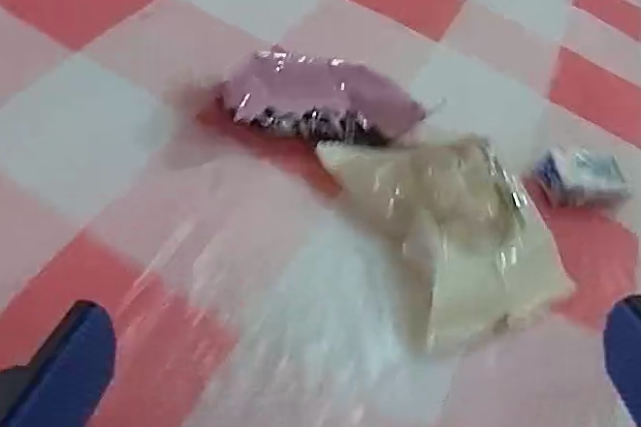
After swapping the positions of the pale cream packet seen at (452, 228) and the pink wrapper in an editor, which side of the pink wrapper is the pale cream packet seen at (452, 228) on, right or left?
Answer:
Left
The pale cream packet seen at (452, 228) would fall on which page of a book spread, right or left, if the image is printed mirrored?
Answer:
Left
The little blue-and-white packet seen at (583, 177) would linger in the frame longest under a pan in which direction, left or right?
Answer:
Right
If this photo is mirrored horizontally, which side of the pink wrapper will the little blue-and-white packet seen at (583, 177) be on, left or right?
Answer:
Left
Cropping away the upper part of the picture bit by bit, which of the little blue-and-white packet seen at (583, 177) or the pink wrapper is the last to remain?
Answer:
The little blue-and-white packet
